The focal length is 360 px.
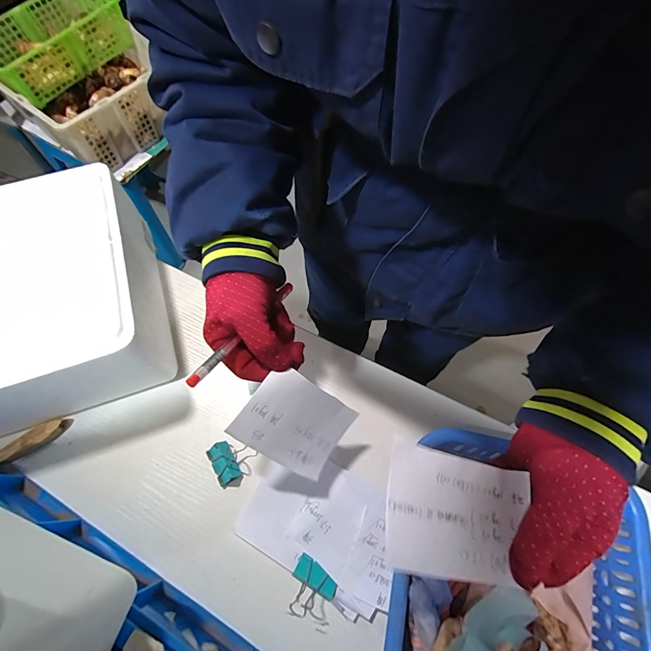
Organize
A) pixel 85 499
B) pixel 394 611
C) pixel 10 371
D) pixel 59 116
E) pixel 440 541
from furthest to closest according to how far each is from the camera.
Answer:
pixel 59 116, pixel 10 371, pixel 85 499, pixel 394 611, pixel 440 541

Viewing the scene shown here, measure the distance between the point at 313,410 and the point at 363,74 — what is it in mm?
252

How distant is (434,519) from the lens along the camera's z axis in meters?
0.24

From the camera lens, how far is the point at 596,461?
221mm

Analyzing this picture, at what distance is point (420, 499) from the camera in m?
0.24

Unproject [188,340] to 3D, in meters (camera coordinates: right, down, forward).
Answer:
(-0.168, 0.018, 0.449)

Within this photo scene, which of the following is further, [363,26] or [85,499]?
[85,499]

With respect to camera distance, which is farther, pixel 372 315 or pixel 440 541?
pixel 372 315

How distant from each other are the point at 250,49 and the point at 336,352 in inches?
12.04

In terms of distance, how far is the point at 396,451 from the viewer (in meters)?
0.25

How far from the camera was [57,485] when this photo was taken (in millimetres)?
368

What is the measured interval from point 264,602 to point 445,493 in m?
0.22

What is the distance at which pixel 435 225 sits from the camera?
1.056 ft

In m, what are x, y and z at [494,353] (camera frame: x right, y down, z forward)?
(0.554, 0.092, 1.195)

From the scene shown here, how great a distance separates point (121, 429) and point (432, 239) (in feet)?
1.27

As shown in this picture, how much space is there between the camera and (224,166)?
293 millimetres

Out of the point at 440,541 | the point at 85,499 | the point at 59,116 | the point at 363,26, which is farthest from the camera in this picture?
the point at 59,116

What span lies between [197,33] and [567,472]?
15.32 inches

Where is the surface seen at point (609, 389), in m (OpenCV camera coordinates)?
(0.171, 0.039, 0.220)

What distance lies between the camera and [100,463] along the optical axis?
38.2 cm

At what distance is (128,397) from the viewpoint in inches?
16.31

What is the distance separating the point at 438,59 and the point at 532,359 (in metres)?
0.22

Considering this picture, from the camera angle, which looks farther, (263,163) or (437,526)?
(263,163)
